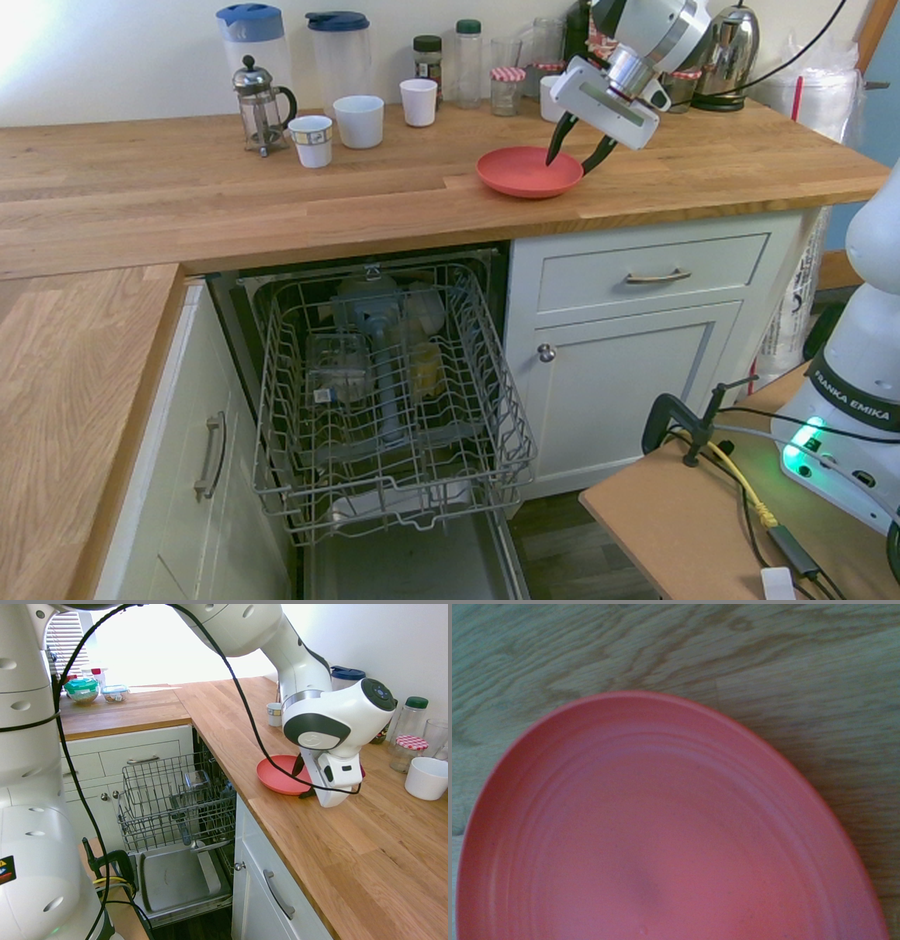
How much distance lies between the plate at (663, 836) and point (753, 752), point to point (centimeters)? 5.8 centimetres.
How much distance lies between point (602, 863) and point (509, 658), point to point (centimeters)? 12.2 centimetres.
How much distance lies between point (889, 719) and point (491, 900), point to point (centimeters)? 19.6 centimetres.
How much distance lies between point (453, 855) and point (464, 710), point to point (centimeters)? 8.6 centimetres.
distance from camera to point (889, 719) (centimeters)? 14.1 centimetres.
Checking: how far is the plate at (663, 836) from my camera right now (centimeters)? 18.0 centimetres.
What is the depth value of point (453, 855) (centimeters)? 25.3 centimetres.
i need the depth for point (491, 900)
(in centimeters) 21.4 centimetres.
